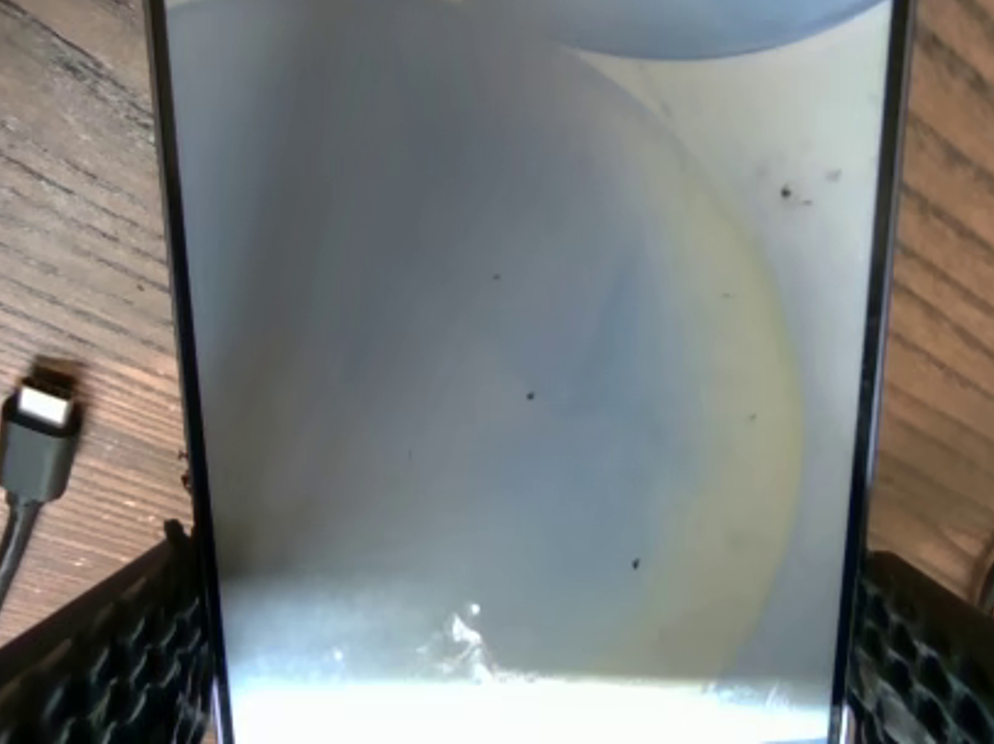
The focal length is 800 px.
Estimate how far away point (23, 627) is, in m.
0.184
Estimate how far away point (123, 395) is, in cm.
13.4
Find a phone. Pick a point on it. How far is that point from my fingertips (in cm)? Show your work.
Where the fingertips would meet: pixel (535, 586), depth: about 9.5 cm
Phone: pixel (532, 74), depth: about 7.4 cm
Forward = object depth - fingertip depth = 7.4 - 9.5 = -2.1 cm
Right of the fingertips: about 0.0 cm
Down from the fingertips: about -5.5 cm
Straight-line distance = sqrt(forward^2 + right^2 + down^2) = sqrt((-2.1)^2 + 0.0^2 + (-5.5)^2) = 5.9 cm
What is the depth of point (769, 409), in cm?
8.2
